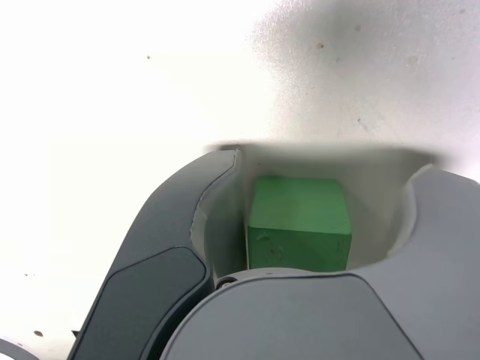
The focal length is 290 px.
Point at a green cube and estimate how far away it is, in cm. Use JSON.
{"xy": [299, 223], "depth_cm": 11.4}
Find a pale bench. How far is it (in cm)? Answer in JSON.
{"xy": [112, 90], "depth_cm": 13.7}
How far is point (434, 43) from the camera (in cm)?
10.6
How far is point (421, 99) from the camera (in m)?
0.117
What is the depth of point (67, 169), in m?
0.166
